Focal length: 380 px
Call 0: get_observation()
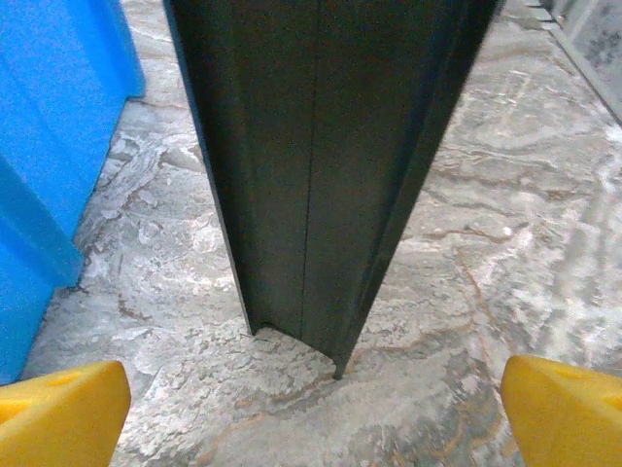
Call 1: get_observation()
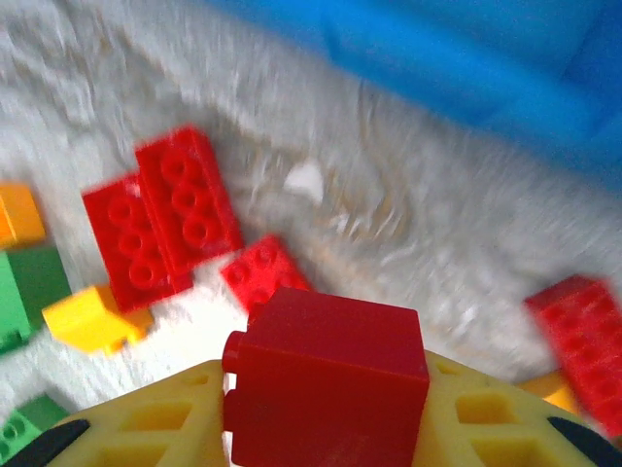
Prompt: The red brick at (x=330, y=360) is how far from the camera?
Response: approx. 69 millimetres

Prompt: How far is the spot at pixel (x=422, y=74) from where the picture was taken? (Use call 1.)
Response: approx. 141 millimetres

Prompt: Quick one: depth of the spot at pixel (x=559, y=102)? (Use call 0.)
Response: approx. 265 millimetres

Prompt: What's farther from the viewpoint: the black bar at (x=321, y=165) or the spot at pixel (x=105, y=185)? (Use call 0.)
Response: the spot at pixel (x=105, y=185)

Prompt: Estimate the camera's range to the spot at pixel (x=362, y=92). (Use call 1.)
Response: approx. 189 millimetres

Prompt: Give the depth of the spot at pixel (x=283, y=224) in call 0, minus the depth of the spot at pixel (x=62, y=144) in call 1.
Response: -115 millimetres

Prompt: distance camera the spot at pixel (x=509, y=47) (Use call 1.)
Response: approx. 177 millimetres

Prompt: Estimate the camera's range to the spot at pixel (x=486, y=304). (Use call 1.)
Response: approx. 186 millimetres

